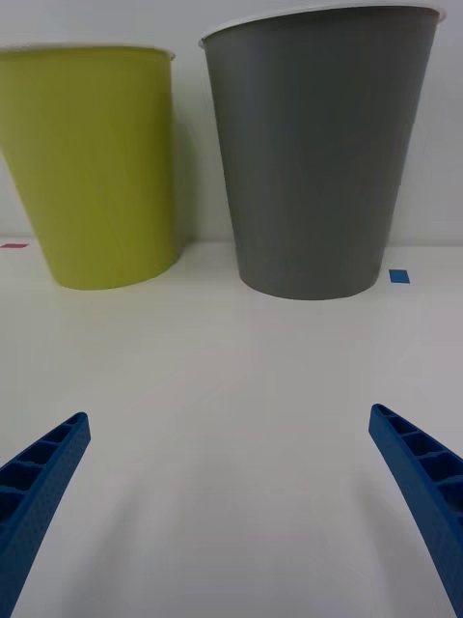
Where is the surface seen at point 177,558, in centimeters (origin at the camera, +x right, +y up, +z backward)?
(-2.3, -11.0, -16.5)

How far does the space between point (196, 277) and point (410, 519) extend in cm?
32.4

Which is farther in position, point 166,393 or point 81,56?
point 81,56

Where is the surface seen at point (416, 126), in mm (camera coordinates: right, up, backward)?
(215, 213, -433)

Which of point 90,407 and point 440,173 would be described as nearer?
point 90,407

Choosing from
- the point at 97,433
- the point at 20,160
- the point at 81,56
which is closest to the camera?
the point at 97,433

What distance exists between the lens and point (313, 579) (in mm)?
155

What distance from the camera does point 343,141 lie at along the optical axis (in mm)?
297

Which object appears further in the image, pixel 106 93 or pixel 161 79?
pixel 161 79

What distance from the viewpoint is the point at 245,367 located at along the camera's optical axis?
28.6 cm

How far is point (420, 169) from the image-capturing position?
0.455 m

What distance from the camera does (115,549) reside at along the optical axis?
6.70 inches

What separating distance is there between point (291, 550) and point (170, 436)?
0.308ft

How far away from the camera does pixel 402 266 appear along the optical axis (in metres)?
0.438

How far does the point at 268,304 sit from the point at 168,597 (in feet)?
0.853

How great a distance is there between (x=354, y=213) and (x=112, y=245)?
0.813 ft

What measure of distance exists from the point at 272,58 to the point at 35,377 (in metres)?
0.297

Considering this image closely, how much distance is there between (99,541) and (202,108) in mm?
468

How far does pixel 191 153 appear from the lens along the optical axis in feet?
1.649

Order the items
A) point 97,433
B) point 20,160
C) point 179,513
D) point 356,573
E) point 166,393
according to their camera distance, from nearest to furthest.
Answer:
1. point 356,573
2. point 179,513
3. point 97,433
4. point 166,393
5. point 20,160

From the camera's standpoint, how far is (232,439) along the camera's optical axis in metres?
0.224

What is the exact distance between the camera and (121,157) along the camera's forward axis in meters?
0.367

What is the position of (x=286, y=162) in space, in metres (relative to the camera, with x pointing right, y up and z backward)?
(0.047, 0.122, -0.313)
